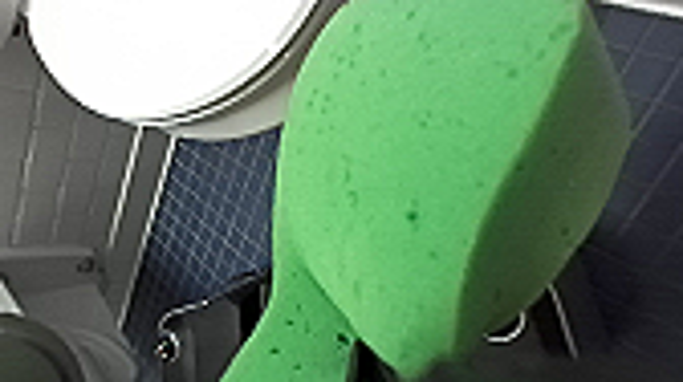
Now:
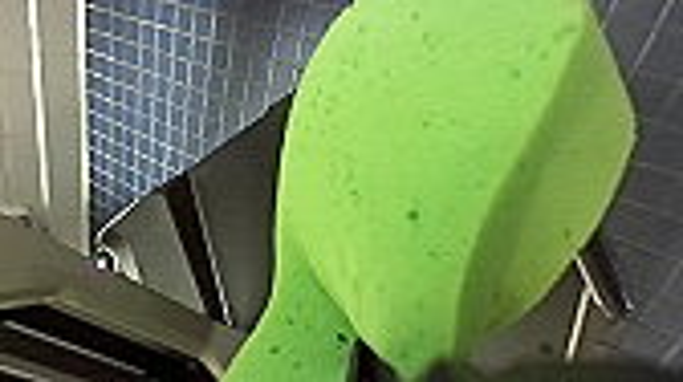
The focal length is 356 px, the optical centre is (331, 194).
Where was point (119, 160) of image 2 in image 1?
[184, 223]
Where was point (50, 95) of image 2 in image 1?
[142, 158]
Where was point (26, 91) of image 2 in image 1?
[124, 153]
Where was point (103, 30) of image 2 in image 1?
hidden
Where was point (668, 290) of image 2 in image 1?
out of view
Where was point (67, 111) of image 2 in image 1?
[150, 172]
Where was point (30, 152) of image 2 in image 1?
[111, 203]
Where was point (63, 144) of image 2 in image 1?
[139, 198]
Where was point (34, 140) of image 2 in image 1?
[118, 193]
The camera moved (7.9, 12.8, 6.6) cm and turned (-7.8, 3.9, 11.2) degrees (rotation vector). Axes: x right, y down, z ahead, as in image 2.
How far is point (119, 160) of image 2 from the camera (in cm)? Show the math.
Match in image 1: (184, 223)
Lens distortion: small
With the camera's turn undone = (184, 223) rotated by (7.8, -3.9, -11.2) degrees = (160, 206)
Parallax in y = 206 - 160 = 46 px
Pixels from centre = 206 - 194 = 12 px
Depth = (focal length * move down - pixels from centre * move ahead) / parallax = (356 * 12.8 - 12 * 6.6) / 46 = (4556.8 - 79.2) / 46 = 4477.6 / 46 = 97.3 cm
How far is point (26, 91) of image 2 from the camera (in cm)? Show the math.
Match in image 1: (124, 153)
Lens distortion: small
With the camera's turn undone = (124, 153) rotated by (7.8, -3.9, -11.2) degrees = (77, 147)
Parallax in y = 147 - 91 = 56 px
Pixels from centre = 147 - 194 = -47 px
Depth = (focal length * move down - pixels from centre * move ahead) / parallax = (356 * 12.8 - (-47) * 6.6) / 56 = (4556.8 - (-310.2)) / 56 = 4867 / 56 = 86.9 cm
